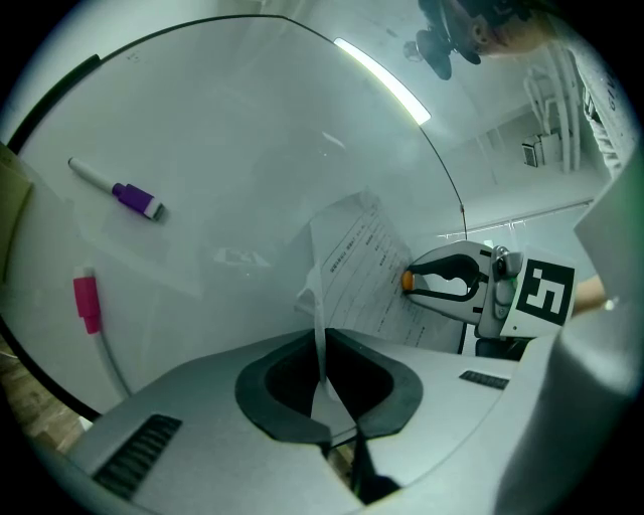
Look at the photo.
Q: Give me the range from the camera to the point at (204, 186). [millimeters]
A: 90 mm or so.
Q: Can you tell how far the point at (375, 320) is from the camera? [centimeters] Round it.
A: It's 16 cm away.
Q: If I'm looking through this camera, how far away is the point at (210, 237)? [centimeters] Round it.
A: Approximately 9 cm.
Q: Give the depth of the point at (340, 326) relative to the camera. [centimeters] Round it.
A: 14 cm, roughly.
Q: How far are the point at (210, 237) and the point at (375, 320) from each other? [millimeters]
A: 179 mm
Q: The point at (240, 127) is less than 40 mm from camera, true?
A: No.
